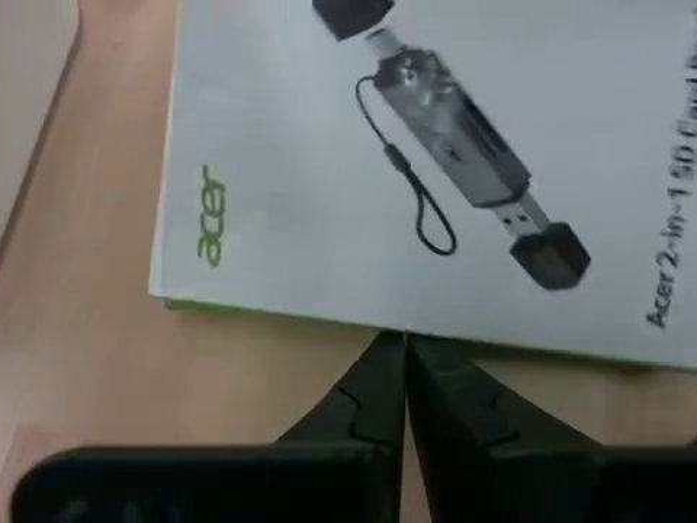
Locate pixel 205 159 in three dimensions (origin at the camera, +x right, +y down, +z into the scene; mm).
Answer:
(-31, -22, 103)

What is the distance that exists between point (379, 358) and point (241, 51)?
71 millimetres

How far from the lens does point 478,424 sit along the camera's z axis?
6.2 cm

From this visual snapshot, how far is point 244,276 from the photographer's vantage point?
0.103 meters

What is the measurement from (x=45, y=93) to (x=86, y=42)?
0.86 inches

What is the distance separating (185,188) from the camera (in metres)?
0.103

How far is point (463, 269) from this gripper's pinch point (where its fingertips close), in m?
0.023

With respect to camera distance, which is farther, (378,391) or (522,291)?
(522,291)

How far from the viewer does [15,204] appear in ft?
0.412

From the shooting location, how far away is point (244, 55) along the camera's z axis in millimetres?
103

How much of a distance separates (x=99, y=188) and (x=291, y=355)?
0.225ft

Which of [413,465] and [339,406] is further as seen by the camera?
[413,465]

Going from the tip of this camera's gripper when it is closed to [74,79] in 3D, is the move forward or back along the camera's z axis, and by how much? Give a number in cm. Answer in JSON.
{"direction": "forward", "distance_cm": 2.8}

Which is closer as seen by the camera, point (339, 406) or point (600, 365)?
point (339, 406)

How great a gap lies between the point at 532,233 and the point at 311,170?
5.0 cm

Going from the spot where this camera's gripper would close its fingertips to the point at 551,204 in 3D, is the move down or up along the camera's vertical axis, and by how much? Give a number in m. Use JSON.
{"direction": "up", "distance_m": 0.033}

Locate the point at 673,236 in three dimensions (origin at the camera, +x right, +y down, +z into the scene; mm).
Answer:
(70, -6, 99)

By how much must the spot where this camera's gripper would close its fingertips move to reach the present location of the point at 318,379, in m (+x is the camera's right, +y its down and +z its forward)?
(-0.020, 0.008, 0.002)

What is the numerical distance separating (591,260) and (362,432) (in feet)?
0.229

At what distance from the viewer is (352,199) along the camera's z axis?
104 mm

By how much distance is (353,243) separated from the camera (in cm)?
10.4

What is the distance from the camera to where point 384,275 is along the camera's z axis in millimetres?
104

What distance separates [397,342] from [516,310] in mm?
29

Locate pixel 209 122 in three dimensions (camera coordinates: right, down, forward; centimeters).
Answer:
(-3.0, -3.0, 10.3)

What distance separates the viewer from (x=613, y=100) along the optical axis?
0.326 ft
